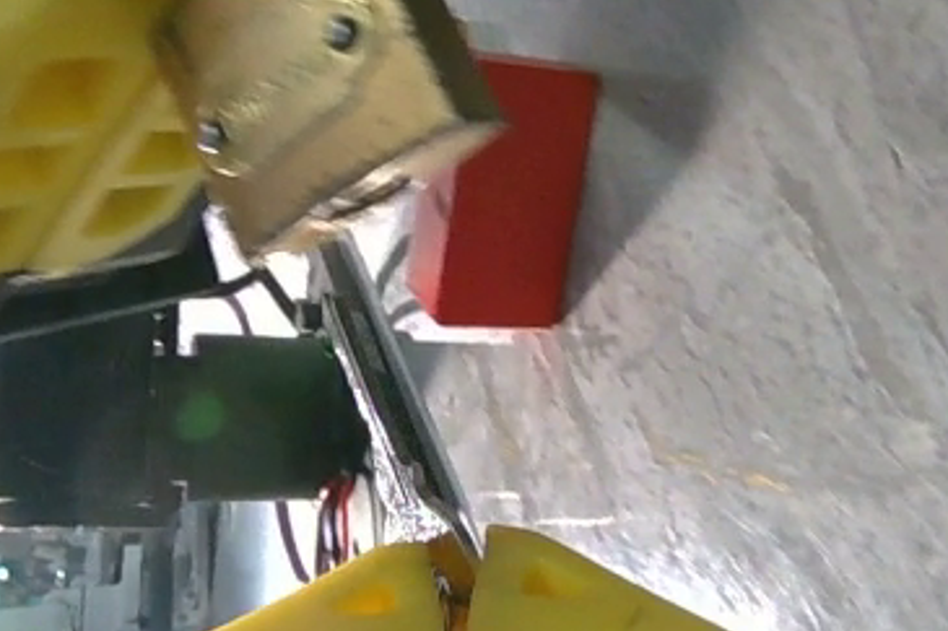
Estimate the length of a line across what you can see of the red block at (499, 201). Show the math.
Physical span ≈ 6.0 cm
Edge pixels: (478, 329), (524, 60)
Apparent span = √((524 − 478)² + (329 − 60)²) = 273 px
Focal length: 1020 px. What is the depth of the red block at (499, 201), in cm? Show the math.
Depth = focal length × physical span ÷ apparent span = 1020 × 6.0 ÷ 273 = 22.4 cm
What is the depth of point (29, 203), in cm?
10.5
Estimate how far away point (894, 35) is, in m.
0.14
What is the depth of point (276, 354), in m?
0.38
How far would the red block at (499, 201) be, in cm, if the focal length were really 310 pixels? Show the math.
Depth = focal length × physical span ÷ apparent span = 310 × 6.0 ÷ 273 = 6.8 cm
